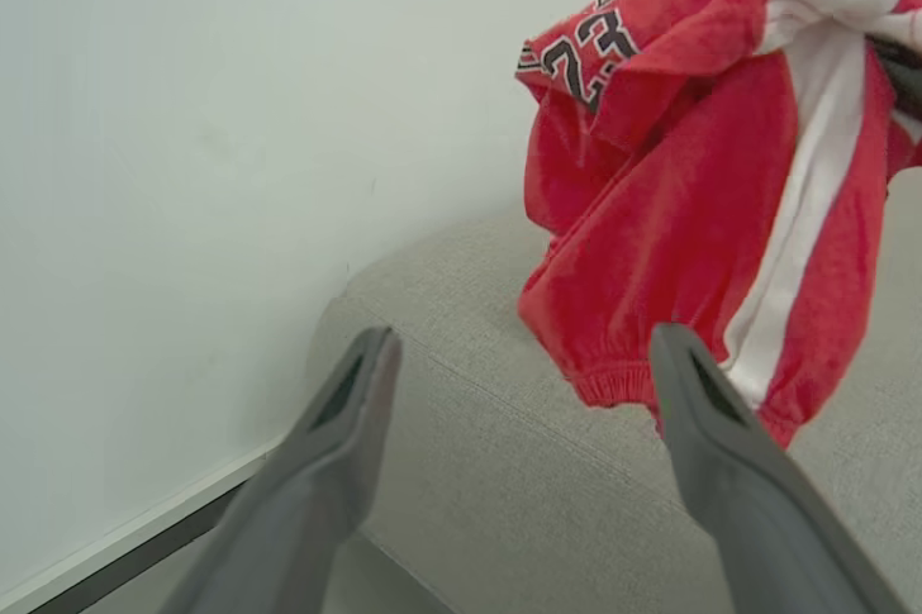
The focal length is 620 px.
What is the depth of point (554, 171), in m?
0.24
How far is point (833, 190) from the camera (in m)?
0.18
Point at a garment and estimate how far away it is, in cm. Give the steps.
Position in the image: (726, 142)
Endpoints: (580, 10), (881, 211)
Size in pixels = sqrt((881 - 580)^2 + (211 - 10)^2) = 362 px
True size ≈ 11.3 cm
Depth = focal length * true size / size in pixels = 620 * 11.3 / 362 = 19.4 cm
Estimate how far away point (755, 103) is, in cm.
18.1
